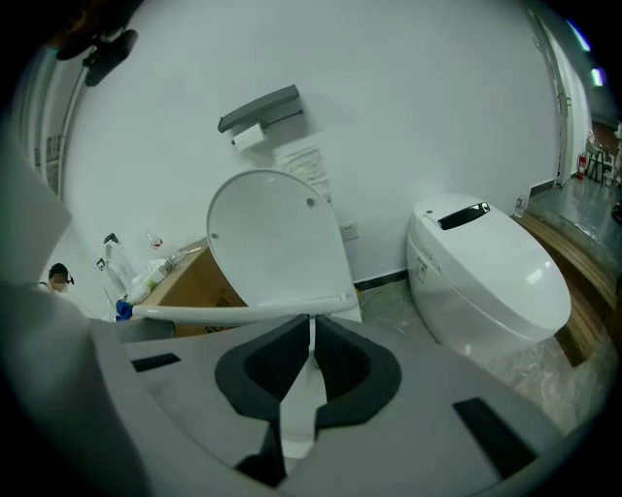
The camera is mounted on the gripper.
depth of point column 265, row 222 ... 33.0 centimetres
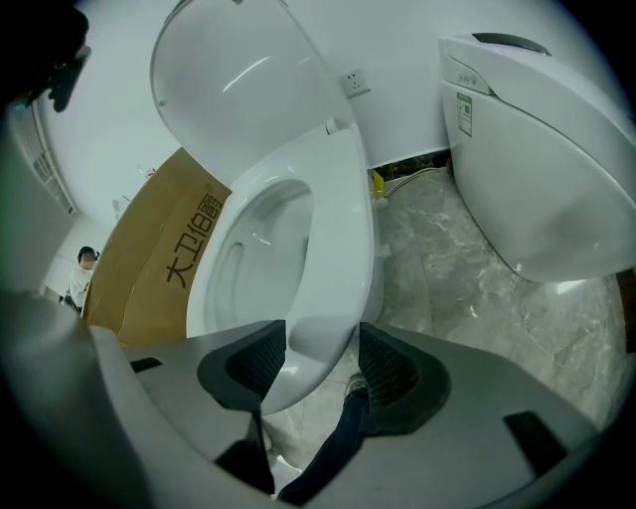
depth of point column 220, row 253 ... 28.4 centimetres
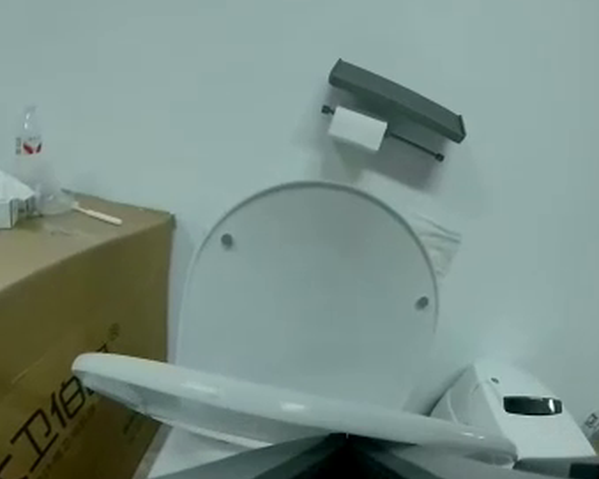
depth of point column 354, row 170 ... 60.0 centimetres
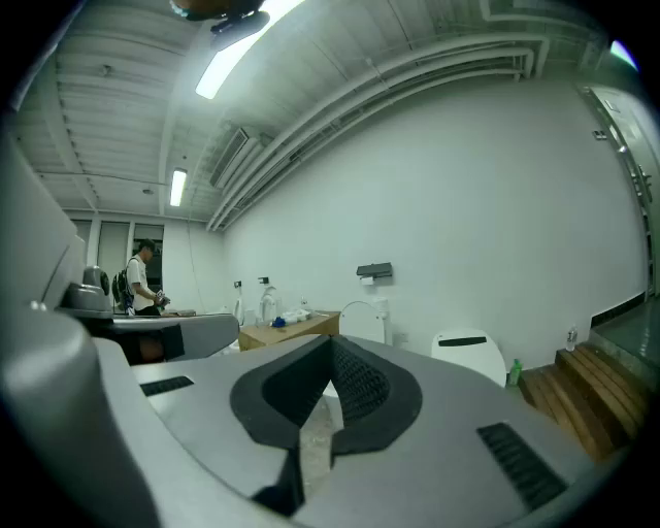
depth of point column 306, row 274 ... 181.0 centimetres
